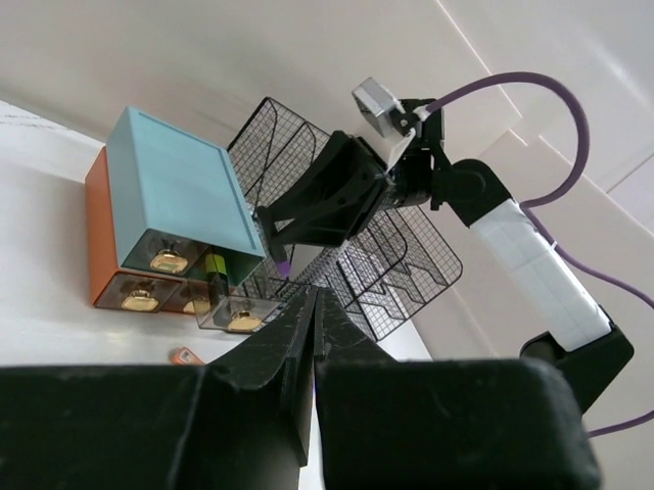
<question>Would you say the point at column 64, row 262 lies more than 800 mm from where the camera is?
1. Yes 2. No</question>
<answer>2. No</answer>
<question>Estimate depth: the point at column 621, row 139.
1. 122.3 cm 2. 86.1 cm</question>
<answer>1. 122.3 cm</answer>
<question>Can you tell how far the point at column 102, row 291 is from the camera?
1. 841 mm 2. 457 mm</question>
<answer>2. 457 mm</answer>
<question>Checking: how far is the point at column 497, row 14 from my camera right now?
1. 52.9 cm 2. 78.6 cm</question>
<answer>2. 78.6 cm</answer>
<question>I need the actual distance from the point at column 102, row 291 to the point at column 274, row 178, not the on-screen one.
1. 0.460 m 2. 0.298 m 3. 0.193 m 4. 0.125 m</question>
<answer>1. 0.460 m</answer>
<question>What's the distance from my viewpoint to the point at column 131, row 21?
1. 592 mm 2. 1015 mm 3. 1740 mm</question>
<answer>1. 592 mm</answer>
